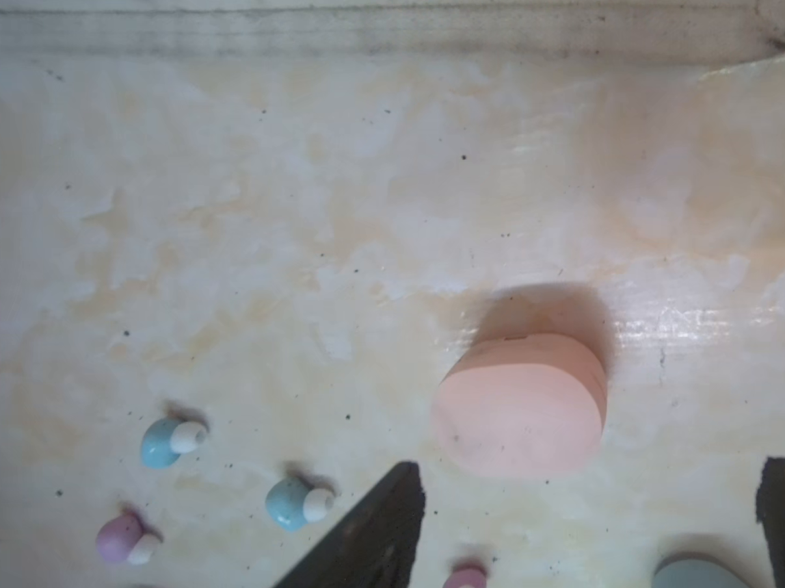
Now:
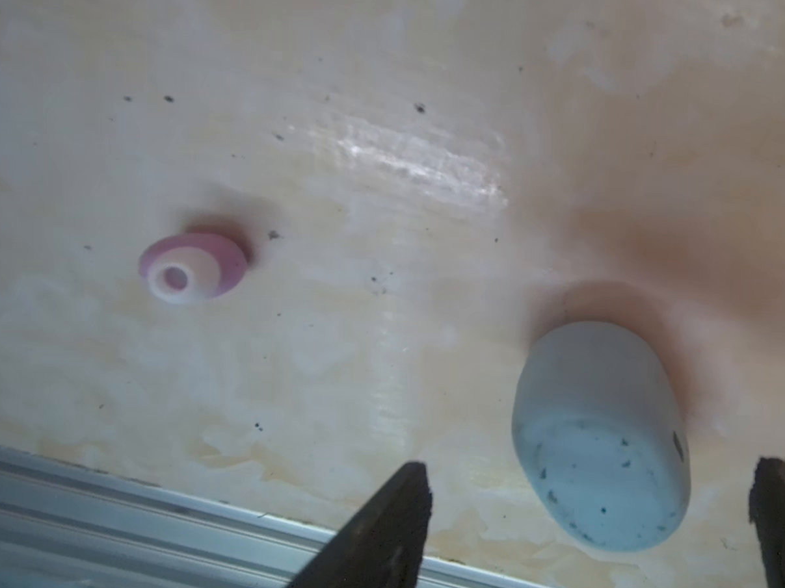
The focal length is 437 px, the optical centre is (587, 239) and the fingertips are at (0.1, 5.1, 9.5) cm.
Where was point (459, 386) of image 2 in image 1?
out of view
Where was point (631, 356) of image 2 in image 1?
[712, 578]
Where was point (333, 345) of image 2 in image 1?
out of view
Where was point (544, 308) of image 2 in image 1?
[649, 558]
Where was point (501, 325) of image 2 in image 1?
[629, 574]
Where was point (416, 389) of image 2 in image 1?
out of view
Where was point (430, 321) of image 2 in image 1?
[589, 583]
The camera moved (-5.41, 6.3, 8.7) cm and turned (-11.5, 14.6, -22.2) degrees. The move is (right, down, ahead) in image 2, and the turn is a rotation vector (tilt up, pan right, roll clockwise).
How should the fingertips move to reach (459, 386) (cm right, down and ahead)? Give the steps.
In image 1: out of view, so can't triangulate
Depth by eye ≈ 13.2 cm
Right of the camera ≈ -3.9 cm
Down from the camera ≈ 4.1 cm
From the fingertips = (right, down, depth) - fingertips = (-3.9, 4.1, 13.2) - (0.1, 5.1, 9.5) = (-4.0, -1.0, 3.7) cm
Between the fingers? no
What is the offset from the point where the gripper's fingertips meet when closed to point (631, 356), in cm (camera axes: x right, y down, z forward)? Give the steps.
In image 1: (712, 578)
Lens distortion: small, but non-square pixels can throw off triangulation
Depth by eye ≈ 10.8 cm
Right of the camera ≈ 1.1 cm
Down from the camera ≈ 2.7 cm
From the fingertips = (right, down, depth) - fingertips = (1.1, 2.7, 10.8) - (0.1, 5.1, 9.5) = (1.0, -2.4, 1.3) cm
Between the fingers? no
